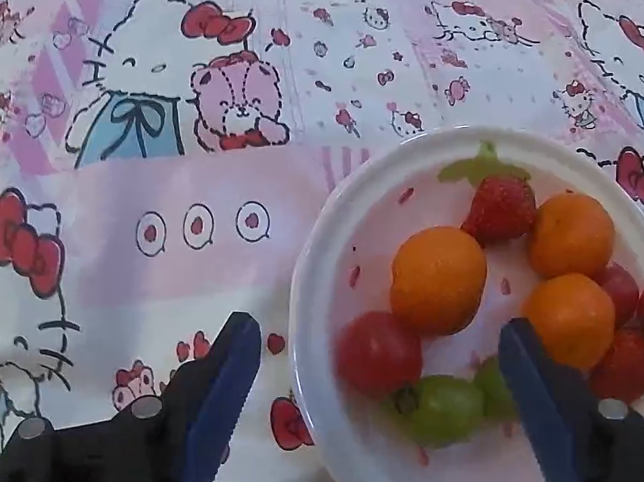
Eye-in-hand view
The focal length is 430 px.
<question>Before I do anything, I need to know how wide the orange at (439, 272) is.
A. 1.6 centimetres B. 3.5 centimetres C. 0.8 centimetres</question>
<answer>B</answer>
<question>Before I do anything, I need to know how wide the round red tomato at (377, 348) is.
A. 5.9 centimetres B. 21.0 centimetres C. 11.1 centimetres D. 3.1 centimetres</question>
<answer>D</answer>
